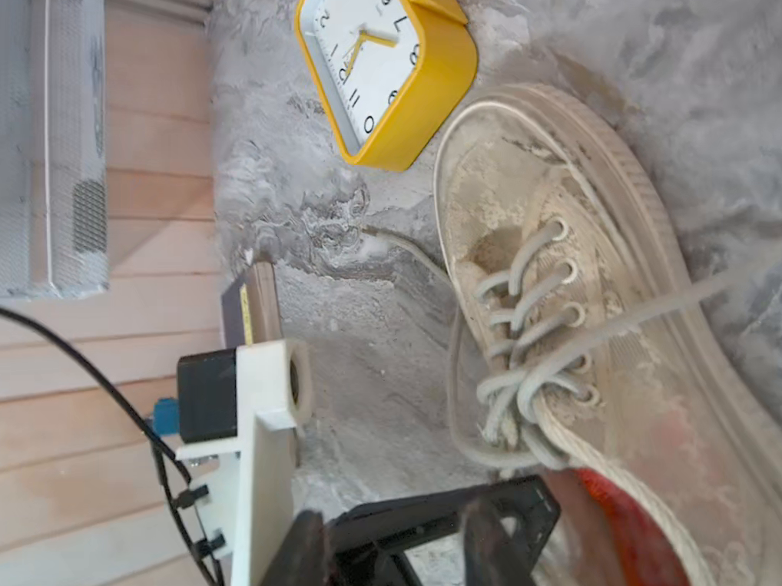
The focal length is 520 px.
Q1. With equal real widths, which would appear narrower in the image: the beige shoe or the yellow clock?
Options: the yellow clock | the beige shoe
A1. the yellow clock

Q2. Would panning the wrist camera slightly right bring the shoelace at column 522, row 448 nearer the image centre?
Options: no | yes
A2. yes

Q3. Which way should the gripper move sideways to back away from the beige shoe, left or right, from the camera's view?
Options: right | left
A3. left

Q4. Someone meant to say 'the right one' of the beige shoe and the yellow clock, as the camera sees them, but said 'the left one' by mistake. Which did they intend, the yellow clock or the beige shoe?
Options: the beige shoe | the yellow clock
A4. the beige shoe

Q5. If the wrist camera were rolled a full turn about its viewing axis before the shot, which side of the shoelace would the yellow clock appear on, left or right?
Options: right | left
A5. left

